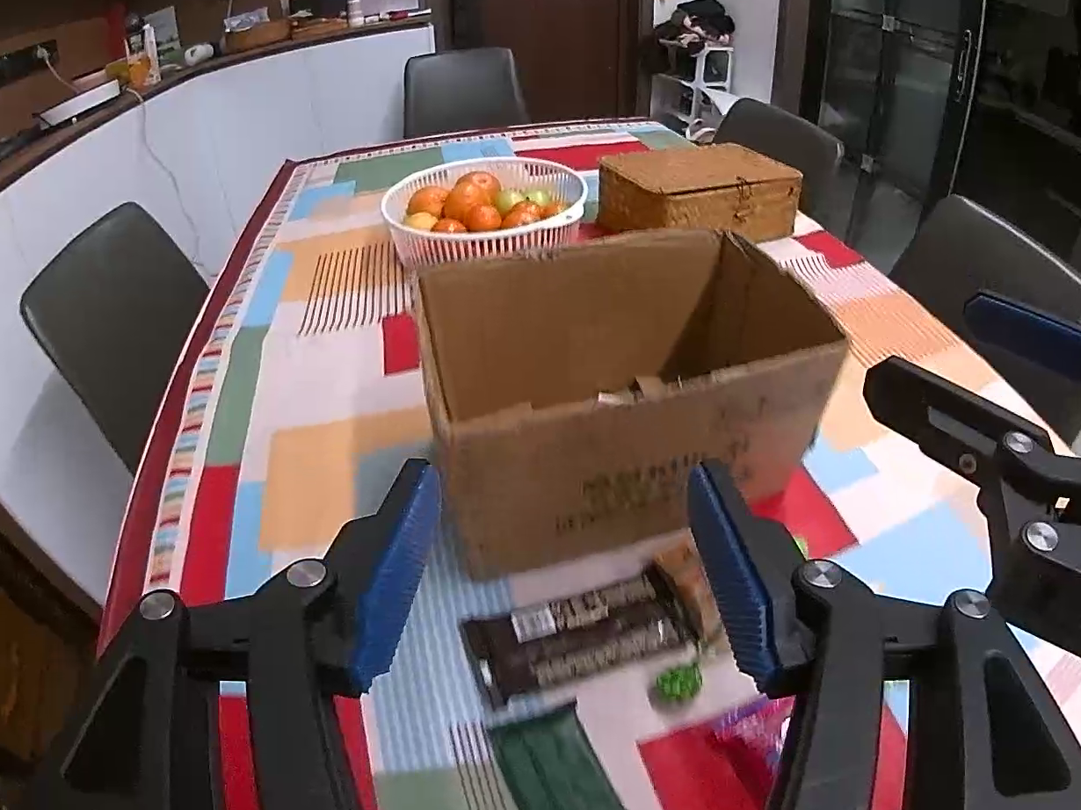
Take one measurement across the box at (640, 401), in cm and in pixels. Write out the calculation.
Real span ≈ 19.7 cm
Edge pixels: (612, 238), (663, 532)
Span in pixels = √((663 - 612)² + (532 - 238)²) = 298 px
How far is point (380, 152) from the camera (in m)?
1.059
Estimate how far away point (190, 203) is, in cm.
139.5
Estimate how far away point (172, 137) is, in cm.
125.8
